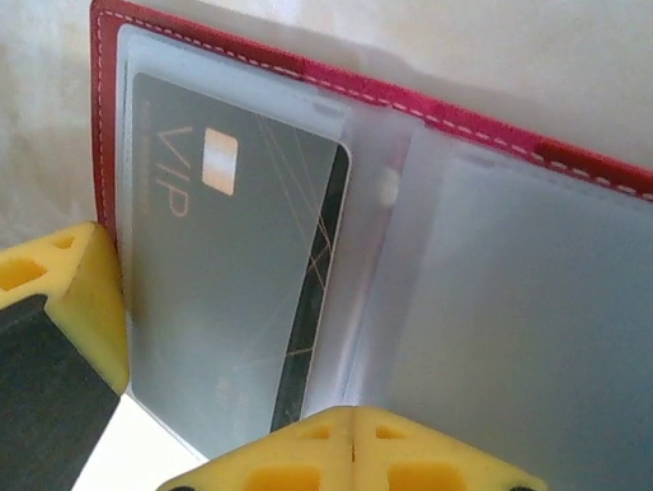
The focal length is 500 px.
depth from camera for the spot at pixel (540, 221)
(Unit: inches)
~2.9 inches
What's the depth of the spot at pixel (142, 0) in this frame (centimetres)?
~11.3 centimetres
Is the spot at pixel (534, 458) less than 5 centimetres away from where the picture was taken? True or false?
False
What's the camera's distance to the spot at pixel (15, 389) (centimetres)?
~9.5 centimetres
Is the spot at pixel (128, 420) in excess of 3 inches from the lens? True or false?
True
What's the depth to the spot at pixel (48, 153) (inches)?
~5.9 inches
